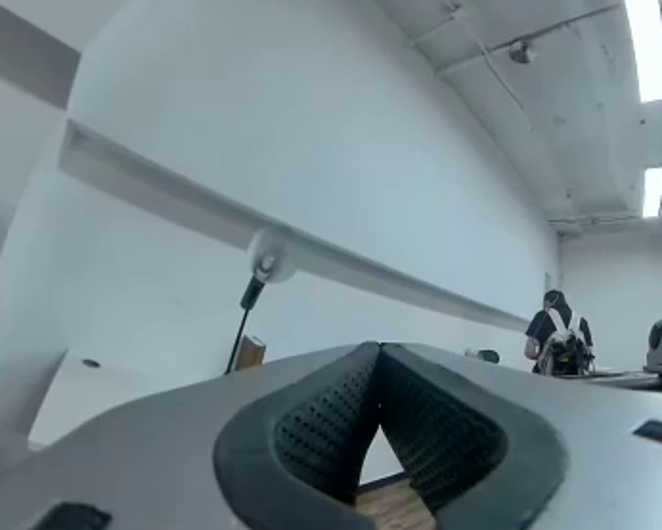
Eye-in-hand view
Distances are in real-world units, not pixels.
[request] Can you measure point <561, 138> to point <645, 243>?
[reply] Approx. 7.8 ft.
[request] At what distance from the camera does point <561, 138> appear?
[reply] Approx. 7.0 ft.
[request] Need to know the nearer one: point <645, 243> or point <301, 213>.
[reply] Point <301, 213>.
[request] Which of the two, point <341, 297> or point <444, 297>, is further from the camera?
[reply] Point <444, 297>.
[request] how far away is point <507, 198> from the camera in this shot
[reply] Approx. 8.2 ft.
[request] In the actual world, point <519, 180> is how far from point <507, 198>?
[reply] Approx. 1.5 ft.
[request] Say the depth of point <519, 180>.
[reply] Approx. 8.9 ft.
